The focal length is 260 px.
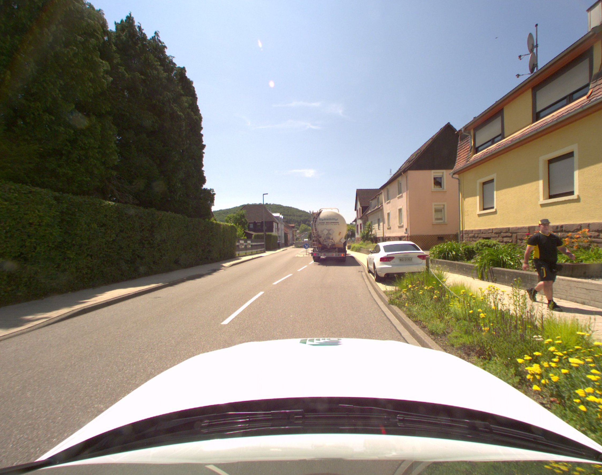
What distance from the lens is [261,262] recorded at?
759 inches

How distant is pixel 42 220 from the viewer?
6.93 meters

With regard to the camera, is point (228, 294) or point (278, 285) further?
point (278, 285)

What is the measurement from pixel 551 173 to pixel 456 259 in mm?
4703

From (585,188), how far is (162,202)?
16.7 m

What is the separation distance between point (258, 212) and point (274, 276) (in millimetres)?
58016

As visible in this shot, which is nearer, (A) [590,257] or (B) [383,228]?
(A) [590,257]

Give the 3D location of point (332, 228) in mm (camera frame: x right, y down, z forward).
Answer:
(2174, -548, 17145)

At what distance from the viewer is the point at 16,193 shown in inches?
262

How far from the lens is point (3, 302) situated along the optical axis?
6291mm

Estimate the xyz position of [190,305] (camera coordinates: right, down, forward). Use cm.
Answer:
(-266, 165, 643)

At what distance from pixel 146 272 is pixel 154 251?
3.12ft

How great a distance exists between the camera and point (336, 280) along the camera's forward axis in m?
10.1

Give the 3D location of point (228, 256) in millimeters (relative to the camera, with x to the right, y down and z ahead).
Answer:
(-5773, 1557, 21168)

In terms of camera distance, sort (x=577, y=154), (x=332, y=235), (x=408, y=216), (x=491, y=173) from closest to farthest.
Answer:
(x=577, y=154)
(x=491, y=173)
(x=332, y=235)
(x=408, y=216)

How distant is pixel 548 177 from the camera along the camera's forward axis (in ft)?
28.6

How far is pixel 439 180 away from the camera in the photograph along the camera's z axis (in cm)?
2524

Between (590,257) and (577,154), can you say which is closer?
(590,257)

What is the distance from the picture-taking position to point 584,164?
733 cm

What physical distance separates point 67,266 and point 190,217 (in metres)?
9.66

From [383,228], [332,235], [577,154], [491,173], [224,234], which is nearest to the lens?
[577,154]

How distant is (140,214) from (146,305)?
538 cm

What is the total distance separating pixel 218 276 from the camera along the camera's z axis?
37.6 ft
